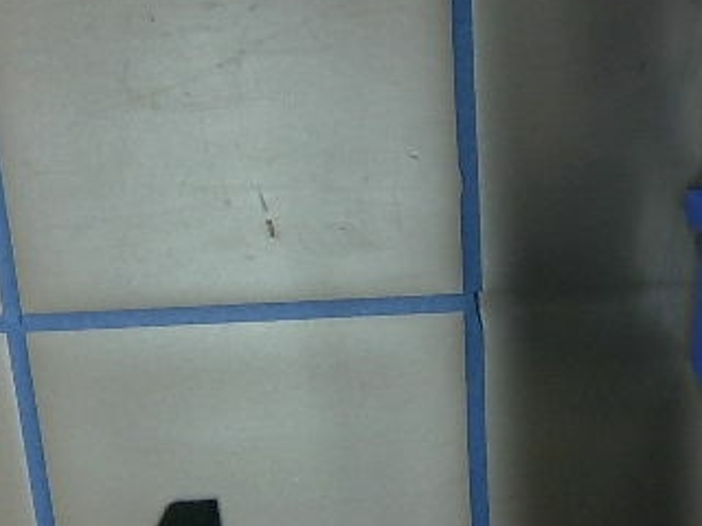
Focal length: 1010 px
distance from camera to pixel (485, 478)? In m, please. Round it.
approx. 0.55m

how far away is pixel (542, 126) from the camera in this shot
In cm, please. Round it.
approx. 49cm

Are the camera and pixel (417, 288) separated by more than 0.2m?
yes

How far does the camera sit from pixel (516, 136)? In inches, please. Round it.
approx. 20in

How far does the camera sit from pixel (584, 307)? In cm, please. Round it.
approx. 52cm

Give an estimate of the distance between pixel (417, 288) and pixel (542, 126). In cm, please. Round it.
approx. 11cm

